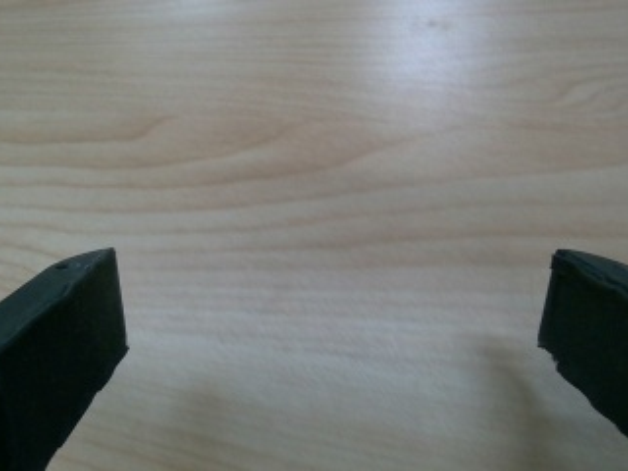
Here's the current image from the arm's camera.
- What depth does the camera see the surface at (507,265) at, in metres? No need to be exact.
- The depth is 0.12 metres.
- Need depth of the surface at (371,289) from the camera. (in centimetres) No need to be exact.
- It's roughly 12 centimetres from the lens.
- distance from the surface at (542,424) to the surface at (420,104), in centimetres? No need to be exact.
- I get 11 centimetres.
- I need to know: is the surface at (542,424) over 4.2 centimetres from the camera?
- Yep
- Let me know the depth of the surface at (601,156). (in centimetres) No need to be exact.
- Maybe 14 centimetres.
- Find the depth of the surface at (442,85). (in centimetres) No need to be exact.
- Around 16 centimetres.
